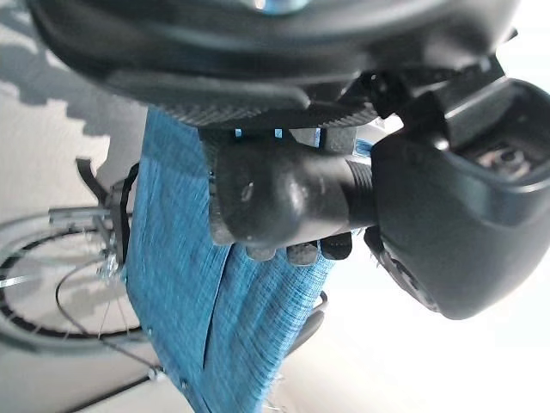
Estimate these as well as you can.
Q: What's the distance from my viewpoint to pixel <308, 298>, in m? Tell me briefly.
A: 0.202 meters, roughly.
Q: Compute the norm of the vector from pixel <303, 113> to pixel <342, 243>. Report lengths in m. Tell me briefly.
A: That's roughly 0.084 meters.
Q: Estimate depth: pixel <342, 243>. Report lengths in m. Tell me briefly.
A: Close to 0.141 meters.
Q: I want to know how far pixel <342, 162> is from the camera. Report lengths in m. Tell me briefly.
A: The depth is 0.093 meters.
Q: distance from camera to pixel <303, 113>, in m? Tell me briefly.
A: 0.074 meters or so.
Q: Say the depth of pixel <452, 267>. Report lengths in m. Tell me briefly.
A: 0.065 meters or so.
Q: What is the distance between the camera and pixel <400, 226>, in m? Tell me briefly.
A: The camera is 0.073 meters from pixel <400, 226>.
